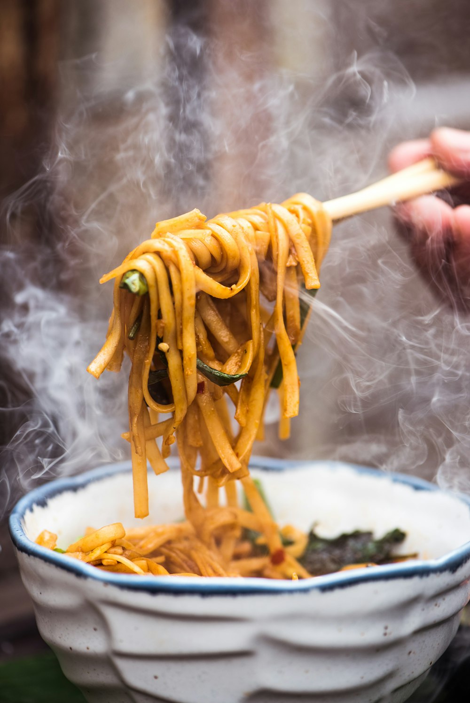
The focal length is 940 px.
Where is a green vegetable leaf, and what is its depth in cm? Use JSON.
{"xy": [348, 550], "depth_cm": 35.7}
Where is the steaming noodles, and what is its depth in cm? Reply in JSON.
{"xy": [209, 376], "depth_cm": 30.1}
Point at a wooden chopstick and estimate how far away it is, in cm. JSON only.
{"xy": [393, 189], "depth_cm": 33.1}
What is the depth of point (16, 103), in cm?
47.9
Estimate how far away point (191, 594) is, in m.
0.245
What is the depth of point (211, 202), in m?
0.449
